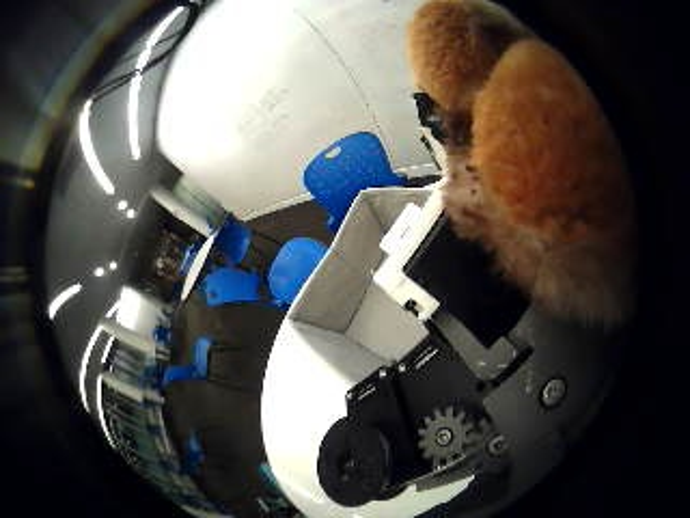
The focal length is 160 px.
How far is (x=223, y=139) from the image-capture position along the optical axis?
156.2 cm

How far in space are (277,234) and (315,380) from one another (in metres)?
2.495

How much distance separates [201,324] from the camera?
94.78 inches

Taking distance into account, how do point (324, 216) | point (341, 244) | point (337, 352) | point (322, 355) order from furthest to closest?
point (324, 216), point (341, 244), point (337, 352), point (322, 355)

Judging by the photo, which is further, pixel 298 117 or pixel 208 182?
pixel 208 182

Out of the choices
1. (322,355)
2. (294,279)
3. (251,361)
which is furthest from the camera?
(251,361)

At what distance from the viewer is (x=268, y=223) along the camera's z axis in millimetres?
2927

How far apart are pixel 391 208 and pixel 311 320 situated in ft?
0.689

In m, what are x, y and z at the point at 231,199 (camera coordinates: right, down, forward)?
(-2.401, -1.189, 2.976)

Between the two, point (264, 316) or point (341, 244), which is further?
point (264, 316)

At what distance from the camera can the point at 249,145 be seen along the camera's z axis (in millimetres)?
1650

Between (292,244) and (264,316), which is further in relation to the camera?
(264,316)

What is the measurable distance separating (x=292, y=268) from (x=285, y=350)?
2.437 ft

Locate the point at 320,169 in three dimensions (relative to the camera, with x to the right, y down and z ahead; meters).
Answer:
(-0.116, -0.434, 0.765)

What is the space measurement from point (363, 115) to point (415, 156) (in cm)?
60.6

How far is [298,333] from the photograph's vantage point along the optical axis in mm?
176

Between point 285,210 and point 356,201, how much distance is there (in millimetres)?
2882

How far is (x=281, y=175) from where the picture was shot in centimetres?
207.7

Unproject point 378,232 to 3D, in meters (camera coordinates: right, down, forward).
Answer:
(0.067, -0.043, 0.303)

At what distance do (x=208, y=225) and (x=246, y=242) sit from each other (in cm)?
415.1

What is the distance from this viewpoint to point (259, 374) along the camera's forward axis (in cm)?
128.4

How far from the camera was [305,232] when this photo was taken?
2.092m

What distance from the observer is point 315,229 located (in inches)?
78.50
